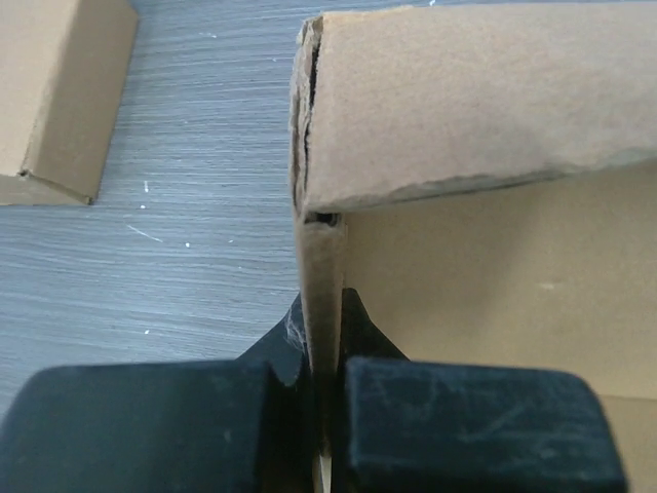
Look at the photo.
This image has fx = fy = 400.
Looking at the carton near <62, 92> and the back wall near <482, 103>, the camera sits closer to the back wall.
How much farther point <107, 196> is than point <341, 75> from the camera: 27 centimetres.
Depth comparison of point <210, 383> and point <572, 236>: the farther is point <572, 236>.
